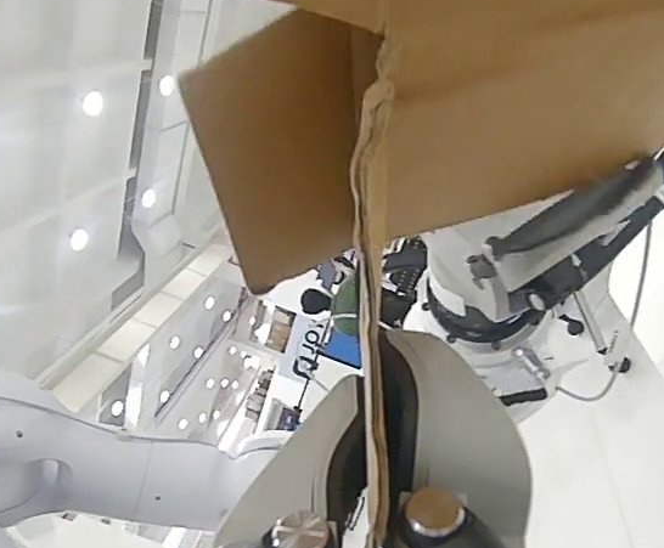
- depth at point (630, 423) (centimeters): 163
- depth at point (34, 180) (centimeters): 530
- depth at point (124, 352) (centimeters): 626
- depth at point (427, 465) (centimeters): 10
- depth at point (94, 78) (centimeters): 566
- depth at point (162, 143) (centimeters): 664
